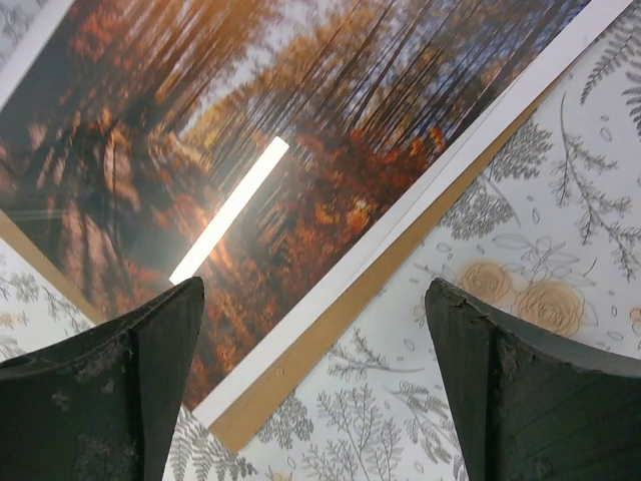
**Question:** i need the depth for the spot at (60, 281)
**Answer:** It's 30 centimetres away.

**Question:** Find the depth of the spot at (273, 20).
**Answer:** That's 25 centimetres.

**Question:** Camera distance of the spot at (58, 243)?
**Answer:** Maybe 30 centimetres.

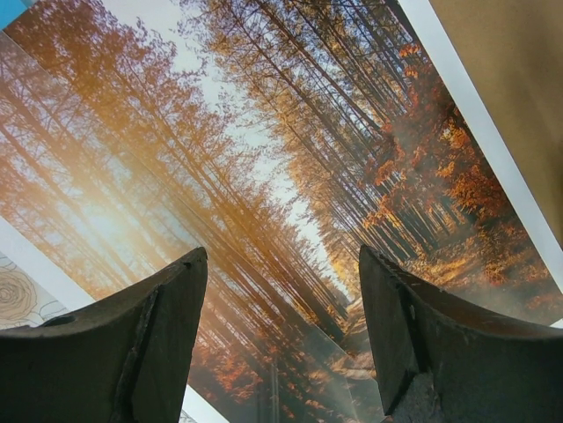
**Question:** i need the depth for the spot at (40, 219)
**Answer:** It's 20 centimetres away.

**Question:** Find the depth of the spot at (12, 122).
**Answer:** That's 18 centimetres.

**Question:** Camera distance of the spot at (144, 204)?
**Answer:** Maybe 20 centimetres.

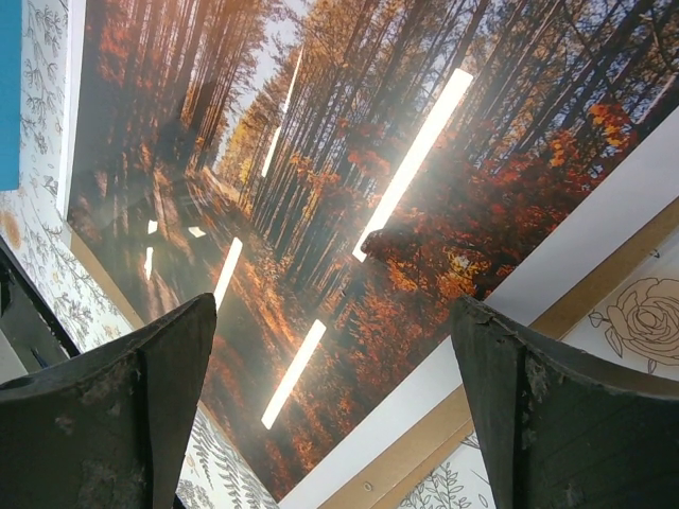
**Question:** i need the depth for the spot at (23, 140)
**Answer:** It's 36 centimetres away.

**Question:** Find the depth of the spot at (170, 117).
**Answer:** That's 23 centimetres.

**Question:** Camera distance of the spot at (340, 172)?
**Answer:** Maybe 17 centimetres.

